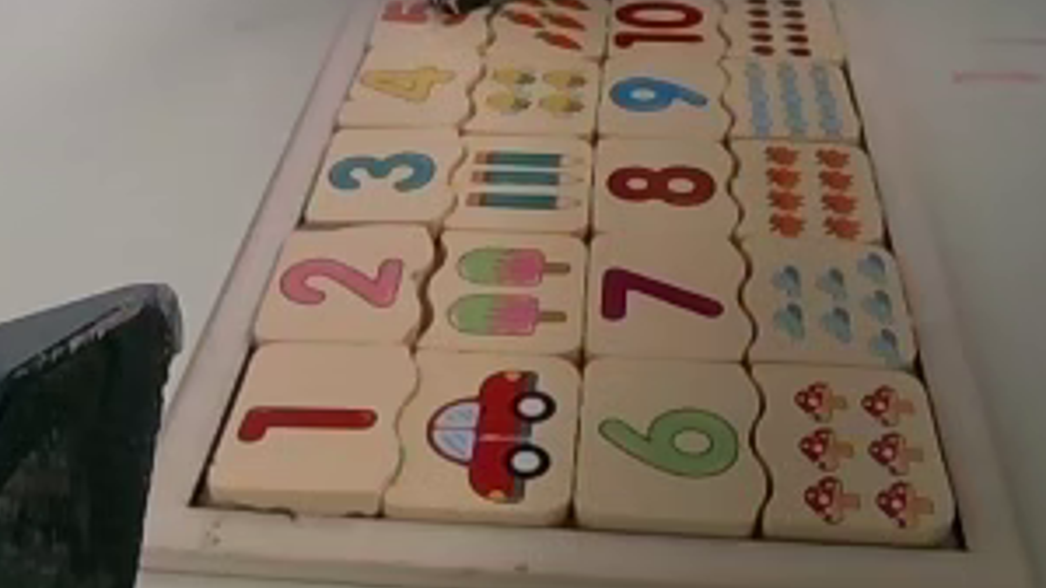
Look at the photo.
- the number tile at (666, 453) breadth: 1.0 inches
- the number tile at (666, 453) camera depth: 8.3 inches
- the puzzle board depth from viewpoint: 9.4 inches
